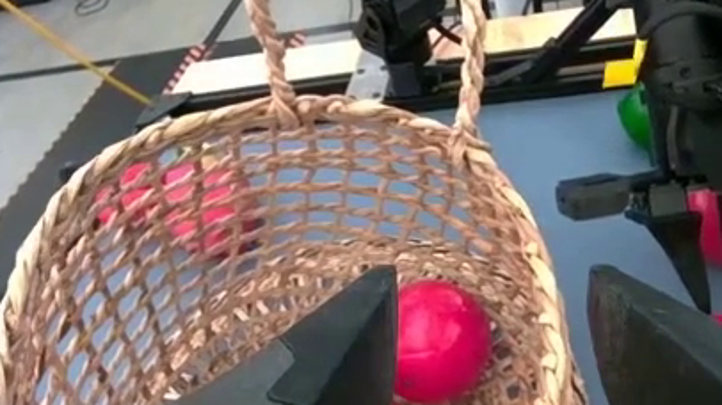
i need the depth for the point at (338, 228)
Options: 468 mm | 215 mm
468 mm
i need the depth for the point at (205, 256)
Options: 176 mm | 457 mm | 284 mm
457 mm
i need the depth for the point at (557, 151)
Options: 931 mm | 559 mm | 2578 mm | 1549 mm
559 mm
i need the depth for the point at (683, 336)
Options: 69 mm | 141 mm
69 mm
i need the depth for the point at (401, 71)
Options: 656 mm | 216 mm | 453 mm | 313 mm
656 mm
